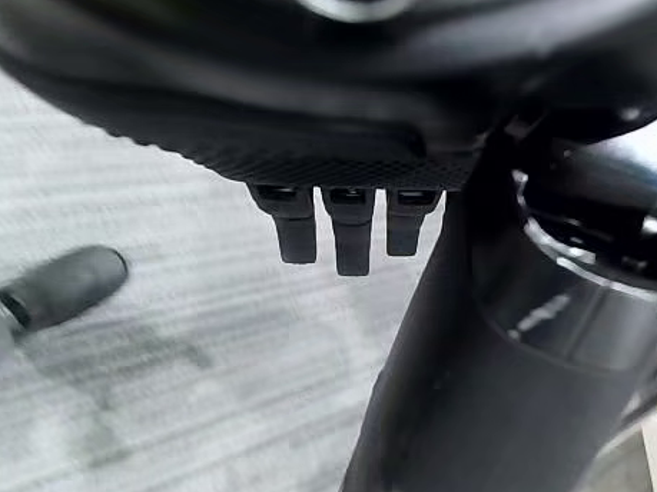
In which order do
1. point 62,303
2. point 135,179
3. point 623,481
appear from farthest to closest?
1. point 623,481
2. point 135,179
3. point 62,303

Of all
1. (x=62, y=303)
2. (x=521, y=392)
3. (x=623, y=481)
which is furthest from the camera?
(x=623, y=481)

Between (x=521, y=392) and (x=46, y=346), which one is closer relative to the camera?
(x=521, y=392)

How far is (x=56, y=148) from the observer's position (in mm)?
549

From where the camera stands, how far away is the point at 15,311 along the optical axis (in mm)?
481

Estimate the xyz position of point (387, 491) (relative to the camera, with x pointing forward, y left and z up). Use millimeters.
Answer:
(71, -10, -42)

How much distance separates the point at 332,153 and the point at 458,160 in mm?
20

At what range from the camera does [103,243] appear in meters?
0.556

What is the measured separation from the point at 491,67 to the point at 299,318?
58.8 centimetres

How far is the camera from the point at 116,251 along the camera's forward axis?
0.560 m

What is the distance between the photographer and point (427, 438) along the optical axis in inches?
2.45

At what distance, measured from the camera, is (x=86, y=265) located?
50.6cm

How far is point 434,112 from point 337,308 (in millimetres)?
594

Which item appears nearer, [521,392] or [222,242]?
[521,392]

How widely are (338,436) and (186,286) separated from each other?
0.301 m

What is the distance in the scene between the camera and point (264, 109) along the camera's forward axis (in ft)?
0.193

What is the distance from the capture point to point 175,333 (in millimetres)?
572

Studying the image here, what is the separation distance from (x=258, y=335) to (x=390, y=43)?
579 millimetres

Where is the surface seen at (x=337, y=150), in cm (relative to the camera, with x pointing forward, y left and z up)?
(6.9, -0.2, 1.5)

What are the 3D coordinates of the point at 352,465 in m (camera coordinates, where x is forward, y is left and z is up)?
(0.086, -0.005, -0.045)

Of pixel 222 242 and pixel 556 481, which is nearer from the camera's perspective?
pixel 556 481

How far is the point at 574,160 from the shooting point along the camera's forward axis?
60 mm

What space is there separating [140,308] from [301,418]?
25.3cm
